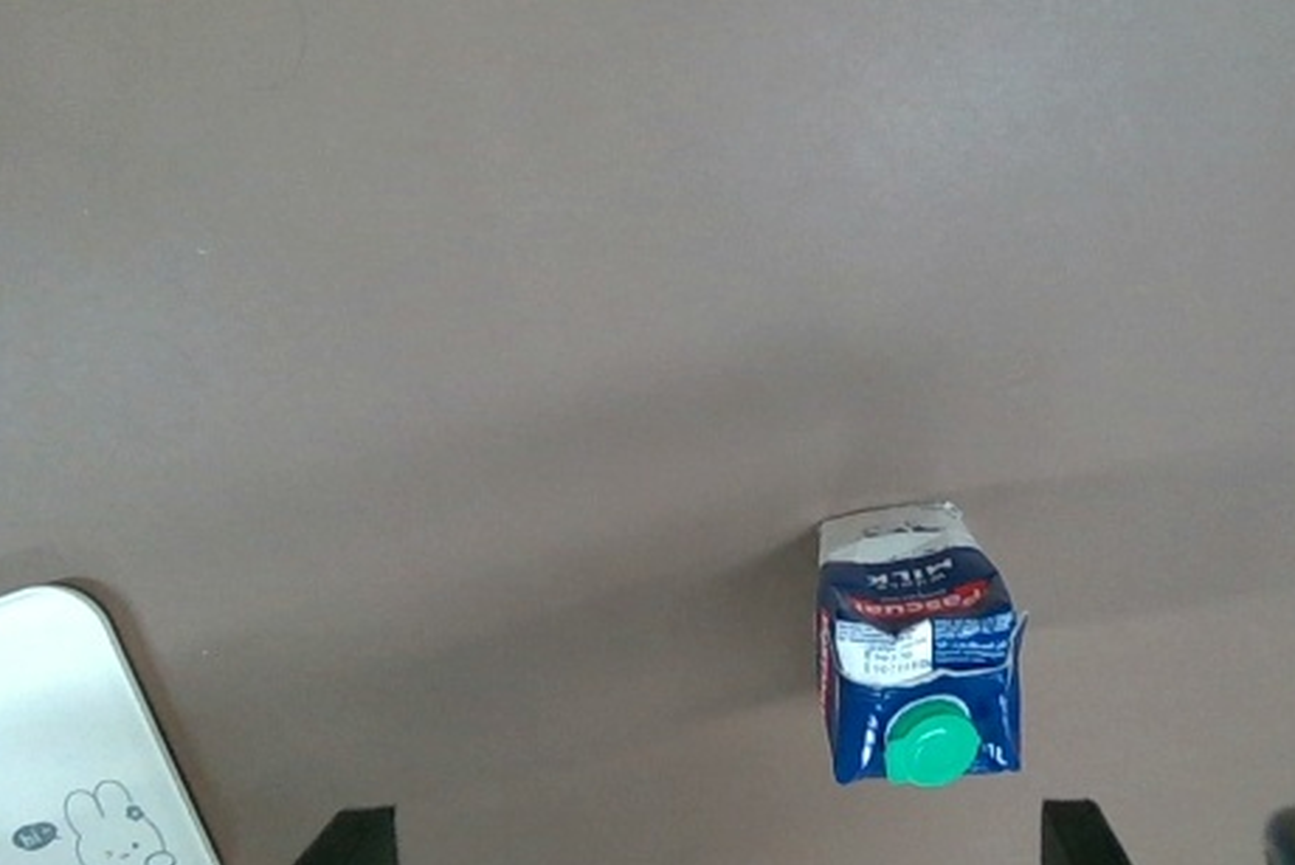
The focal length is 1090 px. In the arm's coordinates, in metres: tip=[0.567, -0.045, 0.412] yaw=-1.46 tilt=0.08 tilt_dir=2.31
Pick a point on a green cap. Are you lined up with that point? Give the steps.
Green cap: pixel (933, 742)
Where the gripper would land: (816, 408)
Error right in the picture ≈ 0.047 m
Error up in the picture ≈ -0.090 m
Picture right, in the arm's axes = (cos(yaw), sin(yaw)) = (cos(-1.46), sin(-1.46)) = (0.111, -0.994)
Picture up, in the arm's axes = (-sin(yaw), cos(yaw)) = (0.994, 0.111)
Move = error right × picture right + error up × picture up = 0.047 × (0.111, -0.994) + (-0.090) × (0.994, 0.111) = (-0.084, -0.057) m
Target = tip + move = (0.567, -0.045) + (-0.084, -0.057) = (0.483, -0.102) m
Length of the move = √((-0.084)² + (-0.057)²) = 0.102 m
Lined up (within 0.02 m)? 0.102 ≥ 0.02, so no
